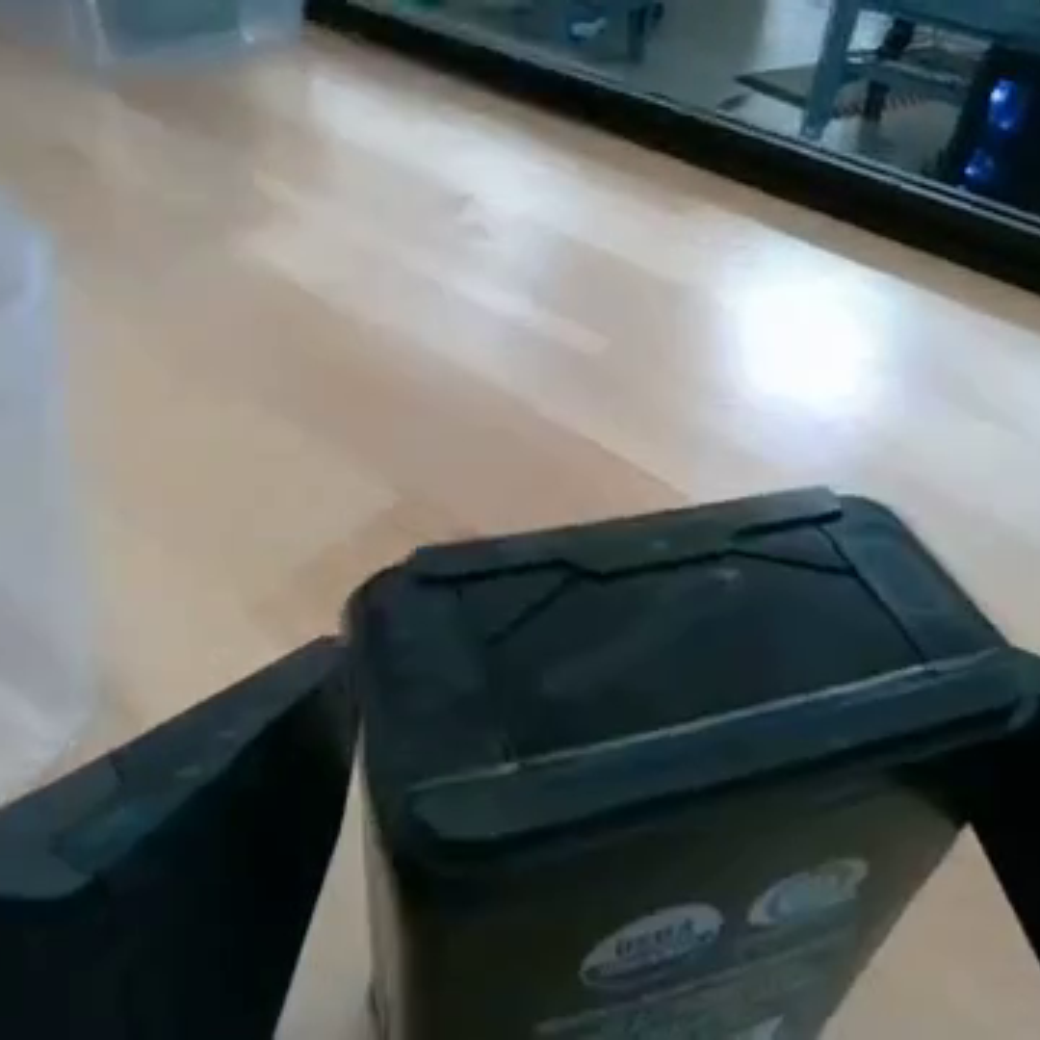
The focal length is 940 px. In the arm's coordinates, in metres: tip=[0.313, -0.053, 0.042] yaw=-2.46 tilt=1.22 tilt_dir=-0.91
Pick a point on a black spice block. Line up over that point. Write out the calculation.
Black spice block: pixel (651, 738)
Going straight down, the gripper lands at: (663, 678)
Offset right in the picture ≈ -0.005 m
Offset up in the picture ≈ -0.027 m
Picture right, in the arm's axes = (cos(yaw), sin(yaw)) = (cos(-2.46), sin(-2.46)) = (-0.777, -0.630)
Picture up, in the arm's axes = (-sin(yaw), cos(yaw)) = (0.630, -0.777)
Move = offset right · picture right + offset up · picture up = -0.005 · (-0.777, -0.630) + (-0.027) · (0.630, -0.777) = (-0.013, 0.024) m
Target = tip + move = (0.313, -0.053) + (-0.013, 0.024) = (0.300, -0.029) m
Distance to move = √((-0.013)² + 0.024²) = 0.027 m
Lined up to begin with (within 0.02 m)? 0.027 ≥ 0.02, so no
